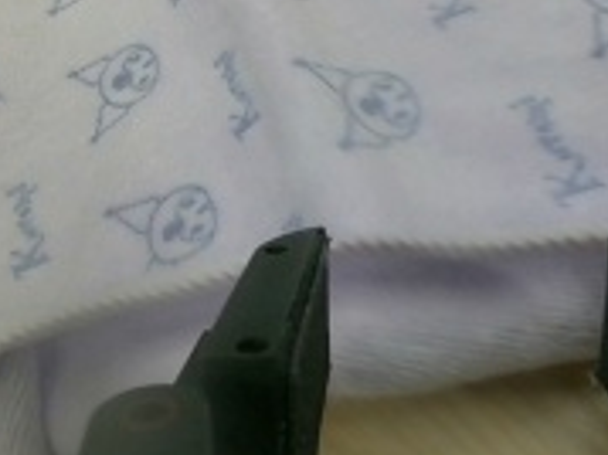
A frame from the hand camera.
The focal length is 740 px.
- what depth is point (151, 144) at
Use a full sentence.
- Point (151, 144) sits 17cm from the camera.
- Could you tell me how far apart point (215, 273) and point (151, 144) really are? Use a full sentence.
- As the crow flies, point (215, 273) to point (151, 144) is 5cm.
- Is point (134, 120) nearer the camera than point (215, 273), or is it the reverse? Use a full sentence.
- Of point (134, 120) and point (215, 273), the shallower in depth is point (215, 273).
